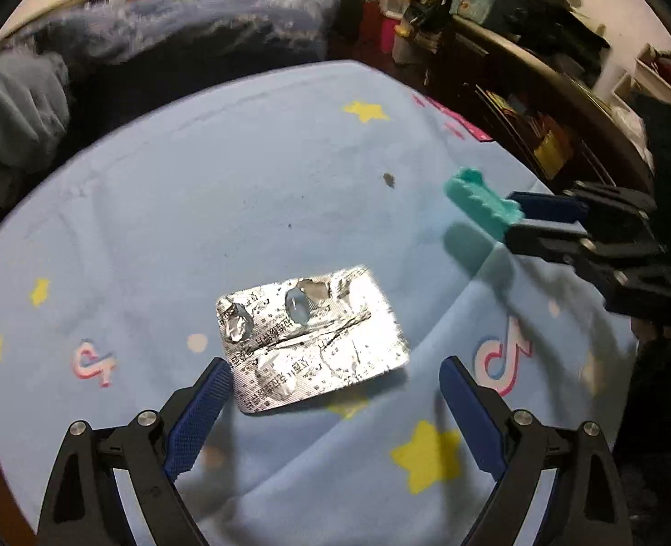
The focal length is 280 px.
Is the gap between the camera and the point at [348, 255] smaller than 10 cm? Return a boolean. -> False
depth from camera for the point at [192, 476]
(in centimeters) Just the number. -> 8.7
How far is the point at [505, 420] from me, looking through this camera, in centimeters? Just the number. -> 6.4
Give an estimate of the distance between the point at [419, 464] and the point at [175, 200]. (in centimeters) Just the number. -> 21.0
The point at [419, 464] vs the point at [455, 320], which is nearer the lens? -> point at [419, 464]
Estimate, in the real 3D scene, the distance from the point at [348, 255] to the point at [287, 272]. (in centimeters) Just the number. -> 3.5
Distance from the point at [455, 320] to the point at [192, 476], in centimeters? Just the number. -> 15.7
Can you tell how far the point at [175, 200] is from the camera, in centimeters? Just the number. -> 16.0
